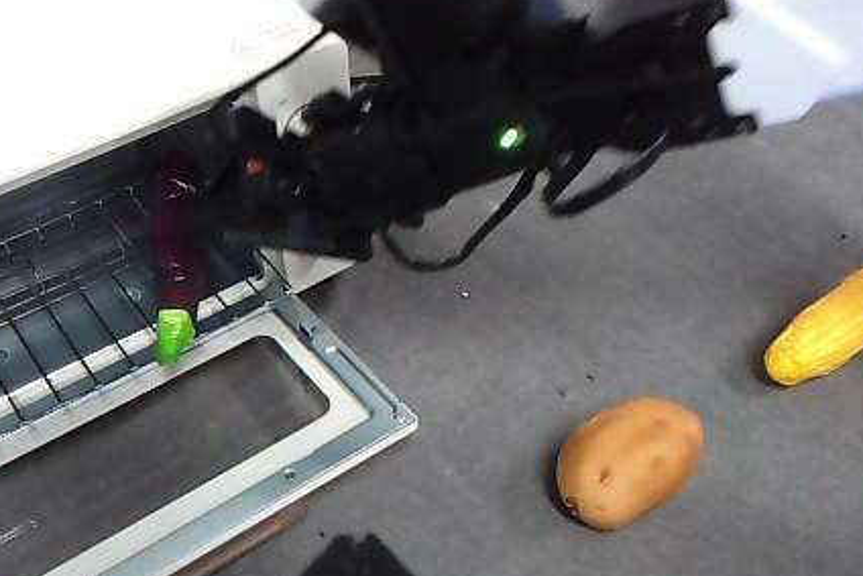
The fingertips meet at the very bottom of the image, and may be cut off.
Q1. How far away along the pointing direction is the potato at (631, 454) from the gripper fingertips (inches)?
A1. About 14.0in along the axis.

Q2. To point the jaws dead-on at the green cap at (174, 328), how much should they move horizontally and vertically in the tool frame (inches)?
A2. Go 4.2in left and 3.5in down.

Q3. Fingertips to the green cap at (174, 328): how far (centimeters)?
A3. My estimate: 42.2cm.

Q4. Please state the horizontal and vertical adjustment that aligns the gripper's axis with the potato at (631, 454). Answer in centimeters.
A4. It's 15.5cm right and 14.9cm down.

